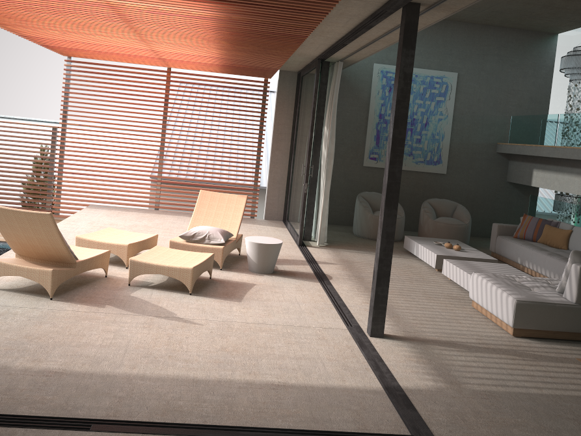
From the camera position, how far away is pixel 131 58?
9.79 meters

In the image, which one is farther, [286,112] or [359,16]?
[286,112]

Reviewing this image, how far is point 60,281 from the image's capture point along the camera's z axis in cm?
542

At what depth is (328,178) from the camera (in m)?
9.12

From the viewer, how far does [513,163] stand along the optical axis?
11.7 meters

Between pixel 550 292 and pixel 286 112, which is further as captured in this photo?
pixel 286 112

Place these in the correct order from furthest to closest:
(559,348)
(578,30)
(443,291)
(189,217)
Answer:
(578,30), (189,217), (443,291), (559,348)

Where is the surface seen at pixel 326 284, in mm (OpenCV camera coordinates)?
(420, 778, 6901)

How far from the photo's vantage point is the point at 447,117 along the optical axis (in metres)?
11.5

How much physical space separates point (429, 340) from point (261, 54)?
437cm

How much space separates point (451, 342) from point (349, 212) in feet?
21.1

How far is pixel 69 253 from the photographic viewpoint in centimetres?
549

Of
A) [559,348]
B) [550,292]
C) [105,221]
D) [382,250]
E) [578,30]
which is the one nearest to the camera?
[382,250]

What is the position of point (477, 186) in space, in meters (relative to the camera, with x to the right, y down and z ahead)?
(3.82, -0.65, 11.85)

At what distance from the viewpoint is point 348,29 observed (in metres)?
6.30

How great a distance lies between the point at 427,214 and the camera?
34.5 ft

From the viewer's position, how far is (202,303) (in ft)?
18.8

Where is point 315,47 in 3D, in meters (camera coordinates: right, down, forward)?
(0.34, -2.36, 7.78)

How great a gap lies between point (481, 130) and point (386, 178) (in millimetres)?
7431

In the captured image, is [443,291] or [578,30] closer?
[443,291]

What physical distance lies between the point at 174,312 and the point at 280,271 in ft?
7.28

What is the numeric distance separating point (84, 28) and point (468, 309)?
18.5 feet

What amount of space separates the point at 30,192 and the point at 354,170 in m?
6.33
